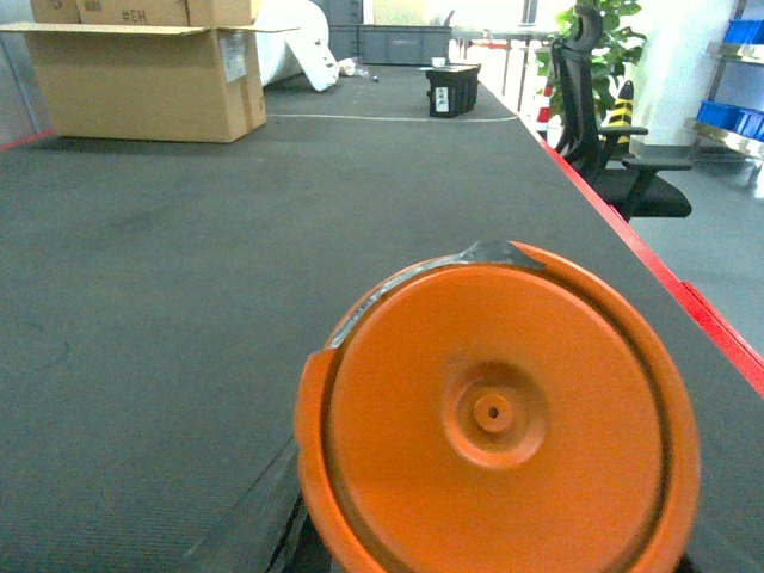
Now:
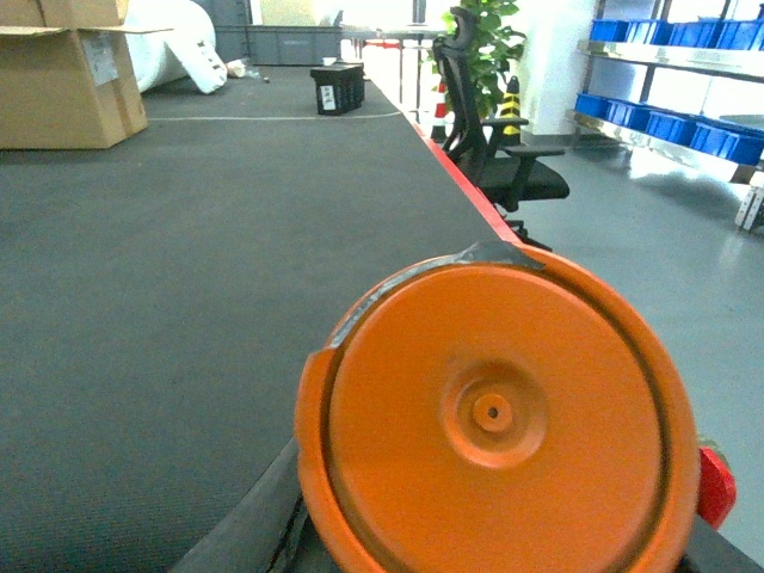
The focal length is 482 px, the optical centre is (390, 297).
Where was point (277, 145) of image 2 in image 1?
[390, 146]
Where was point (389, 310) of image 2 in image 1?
moved
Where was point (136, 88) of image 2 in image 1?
[260, 86]
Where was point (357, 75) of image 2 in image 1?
[473, 77]
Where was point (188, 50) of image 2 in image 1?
[305, 49]
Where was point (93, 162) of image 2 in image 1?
[218, 156]
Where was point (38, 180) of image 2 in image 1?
[170, 171]
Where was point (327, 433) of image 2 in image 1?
moved
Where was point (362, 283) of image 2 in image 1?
hidden
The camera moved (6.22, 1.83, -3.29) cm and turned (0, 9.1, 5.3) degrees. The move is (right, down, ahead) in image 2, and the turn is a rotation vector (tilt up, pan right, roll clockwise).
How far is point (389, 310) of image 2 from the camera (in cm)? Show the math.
In image 1: it moved, so can't triangulate
Depth by eye ≈ 6.9 cm
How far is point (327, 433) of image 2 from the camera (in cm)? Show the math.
In image 1: it moved, so can't triangulate
Depth by eye ≈ 6.8 cm
